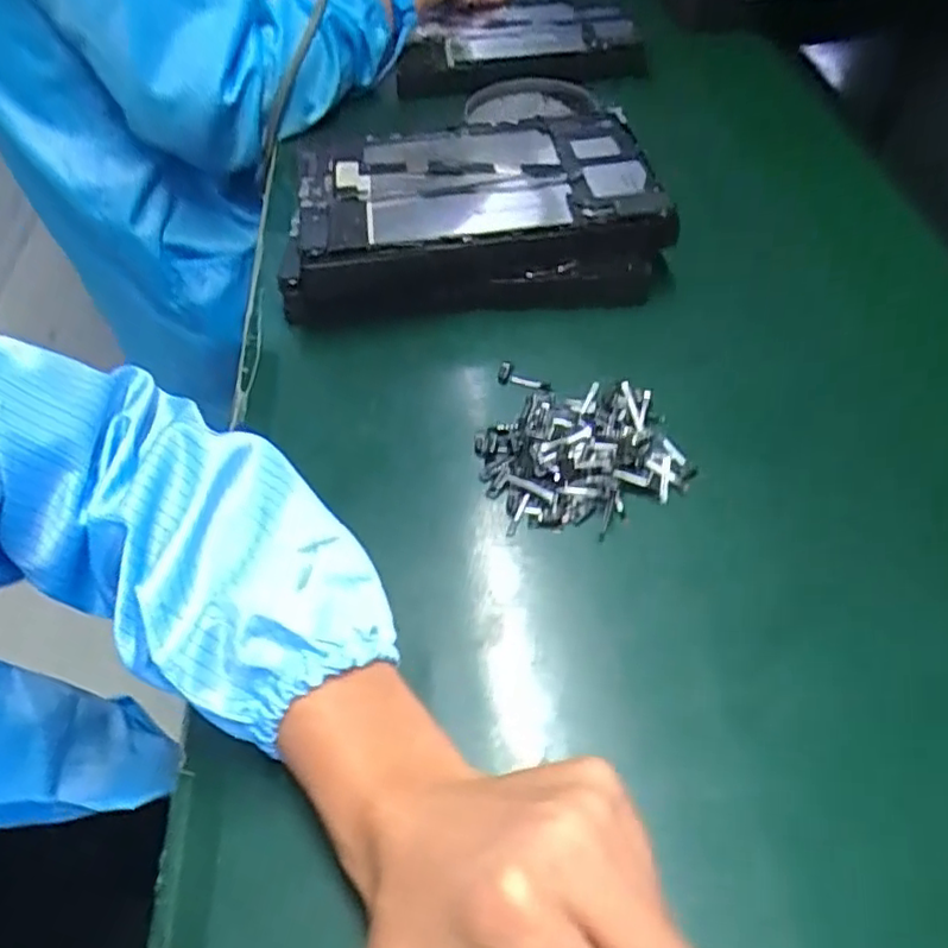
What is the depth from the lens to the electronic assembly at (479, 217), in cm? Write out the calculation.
Edges: (289, 229), (676, 205)
Actual size parallel to the image plane: about 27.6 cm
Size in the image = sqrt((676 - 289)^2 + (229 - 205)^2) = 388 px
Focal length: about 740 px
Distance from the camera = focal length * actual size / size in the image = 740 * 27.6 / 388 = 52.6 cm
